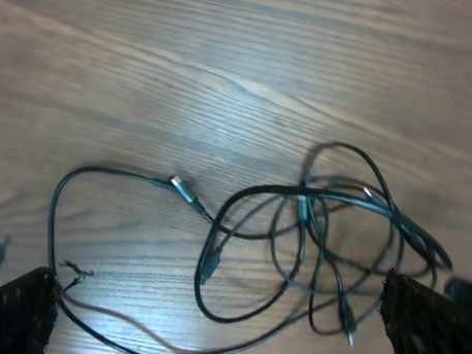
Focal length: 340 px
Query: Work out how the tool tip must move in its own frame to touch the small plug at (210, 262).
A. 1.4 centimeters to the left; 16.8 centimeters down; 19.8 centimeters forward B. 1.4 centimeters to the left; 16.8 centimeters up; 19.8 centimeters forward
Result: A
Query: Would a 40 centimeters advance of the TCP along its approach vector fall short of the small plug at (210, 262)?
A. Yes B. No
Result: B
